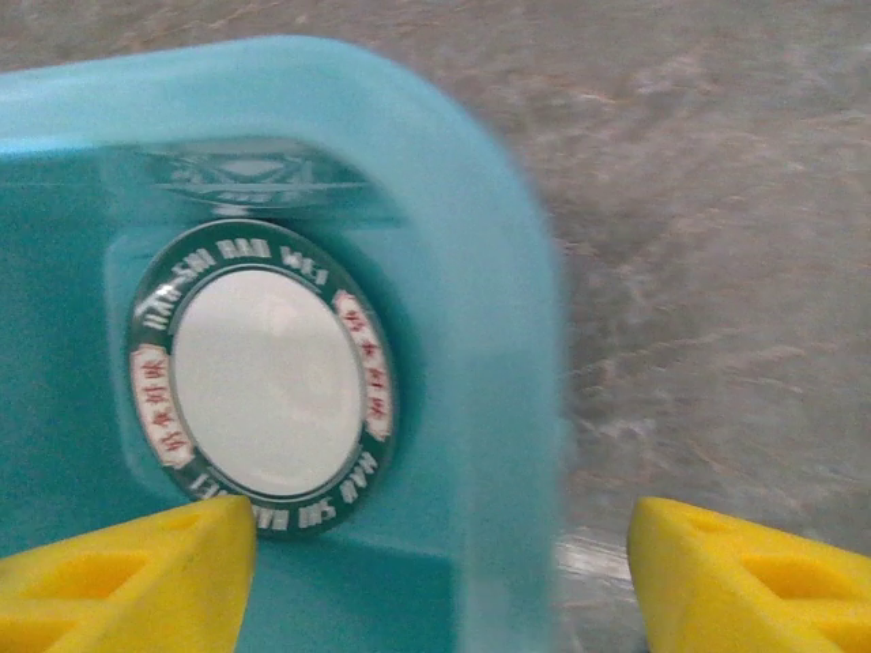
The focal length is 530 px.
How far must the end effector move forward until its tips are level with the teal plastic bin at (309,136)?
1.2 cm

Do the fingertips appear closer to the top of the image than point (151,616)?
Yes

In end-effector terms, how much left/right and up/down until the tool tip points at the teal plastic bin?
Left: 1.9 cm, then up: 6.3 cm

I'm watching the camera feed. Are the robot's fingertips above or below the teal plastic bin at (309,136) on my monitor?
Below

